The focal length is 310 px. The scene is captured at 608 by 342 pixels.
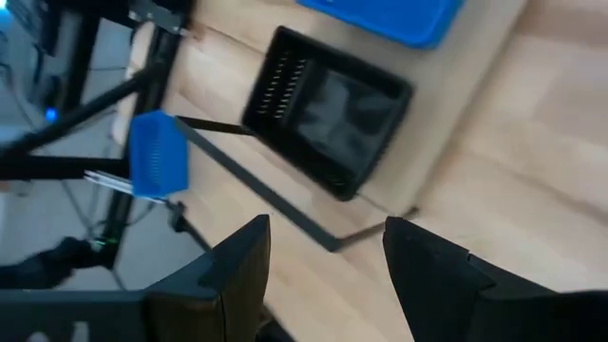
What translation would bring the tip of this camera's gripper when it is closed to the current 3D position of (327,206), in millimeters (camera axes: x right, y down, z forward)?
(24, 23, 295)

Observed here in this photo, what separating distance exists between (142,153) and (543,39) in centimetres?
62.7

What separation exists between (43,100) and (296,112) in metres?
0.841

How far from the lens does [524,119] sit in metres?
0.280

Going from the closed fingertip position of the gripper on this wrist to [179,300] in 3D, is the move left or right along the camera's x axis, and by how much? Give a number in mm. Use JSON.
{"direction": "left", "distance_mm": 27}

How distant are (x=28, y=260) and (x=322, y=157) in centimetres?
67.5

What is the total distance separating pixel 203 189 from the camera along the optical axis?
0.559m

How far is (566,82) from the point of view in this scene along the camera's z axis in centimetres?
26.3

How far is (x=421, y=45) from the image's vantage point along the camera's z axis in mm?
240

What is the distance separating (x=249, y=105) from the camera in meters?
0.337

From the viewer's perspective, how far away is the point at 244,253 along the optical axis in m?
0.074

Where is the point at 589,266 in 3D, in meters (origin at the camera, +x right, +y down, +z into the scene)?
(0.239, 0.075, 0.253)

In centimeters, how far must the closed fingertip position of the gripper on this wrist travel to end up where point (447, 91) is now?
22.8

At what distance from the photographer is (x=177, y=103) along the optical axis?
0.613 m

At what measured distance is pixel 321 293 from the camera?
0.407 m

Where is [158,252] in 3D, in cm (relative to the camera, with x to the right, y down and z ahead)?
(-101.2, 54.6, 217.3)

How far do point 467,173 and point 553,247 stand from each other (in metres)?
0.093

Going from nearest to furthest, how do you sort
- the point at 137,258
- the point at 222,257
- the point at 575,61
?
the point at 222,257
the point at 575,61
the point at 137,258

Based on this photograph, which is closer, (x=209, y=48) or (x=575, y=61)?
(x=575, y=61)

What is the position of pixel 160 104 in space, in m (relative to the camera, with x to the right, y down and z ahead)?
(-0.295, -0.149, 0.641)

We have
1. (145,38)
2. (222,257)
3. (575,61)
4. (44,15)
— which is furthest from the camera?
(44,15)

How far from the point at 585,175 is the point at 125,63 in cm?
101.4

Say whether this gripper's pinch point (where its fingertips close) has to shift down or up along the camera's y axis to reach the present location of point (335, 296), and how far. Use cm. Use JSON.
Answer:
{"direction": "down", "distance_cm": 13.8}

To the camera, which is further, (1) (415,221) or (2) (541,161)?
(1) (415,221)

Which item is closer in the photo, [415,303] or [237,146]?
[415,303]

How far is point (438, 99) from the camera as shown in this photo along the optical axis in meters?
0.282

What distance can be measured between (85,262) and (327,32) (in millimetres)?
731
